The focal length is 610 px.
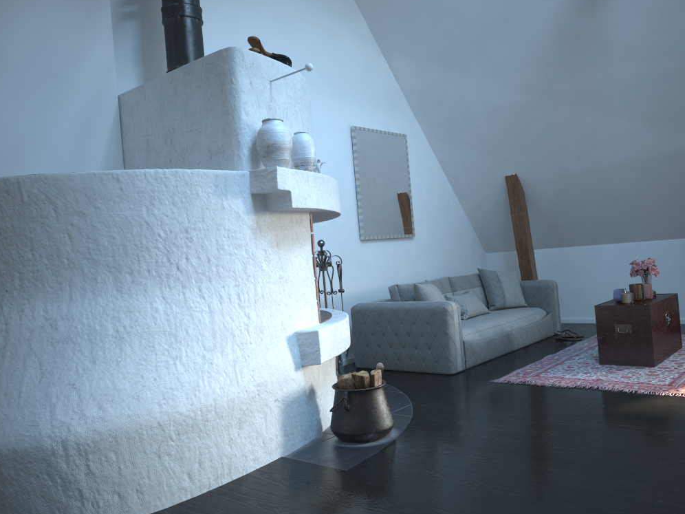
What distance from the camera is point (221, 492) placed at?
2.91 m

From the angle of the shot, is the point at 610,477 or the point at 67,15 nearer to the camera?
the point at 610,477

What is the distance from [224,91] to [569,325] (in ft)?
18.1

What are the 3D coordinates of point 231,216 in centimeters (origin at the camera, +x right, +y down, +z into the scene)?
(-60, -22, 332)

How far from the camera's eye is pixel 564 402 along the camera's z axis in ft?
13.1

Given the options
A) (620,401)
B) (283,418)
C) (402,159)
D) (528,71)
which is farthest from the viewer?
(402,159)

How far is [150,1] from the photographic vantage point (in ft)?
15.2

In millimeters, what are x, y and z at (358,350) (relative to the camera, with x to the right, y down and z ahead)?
(152, 882, 5755)

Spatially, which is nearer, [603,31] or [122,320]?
[122,320]

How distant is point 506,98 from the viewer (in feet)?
21.4

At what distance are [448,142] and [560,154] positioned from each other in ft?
4.26

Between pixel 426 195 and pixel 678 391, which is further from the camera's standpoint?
pixel 426 195

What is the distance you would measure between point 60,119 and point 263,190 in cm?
152

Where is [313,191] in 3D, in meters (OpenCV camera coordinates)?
(-0.18, -0.39, 3.65)

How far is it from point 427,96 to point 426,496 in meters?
5.22

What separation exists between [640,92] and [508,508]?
4776 mm

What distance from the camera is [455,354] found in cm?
516

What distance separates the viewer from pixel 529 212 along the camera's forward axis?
7497 millimetres

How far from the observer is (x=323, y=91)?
6.06 meters

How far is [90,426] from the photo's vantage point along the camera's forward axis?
2.62 metres

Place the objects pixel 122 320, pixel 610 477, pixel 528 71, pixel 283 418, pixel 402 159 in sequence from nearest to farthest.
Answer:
pixel 610 477, pixel 122 320, pixel 283 418, pixel 528 71, pixel 402 159

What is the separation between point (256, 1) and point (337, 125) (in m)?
1.39

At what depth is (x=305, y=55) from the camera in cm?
589
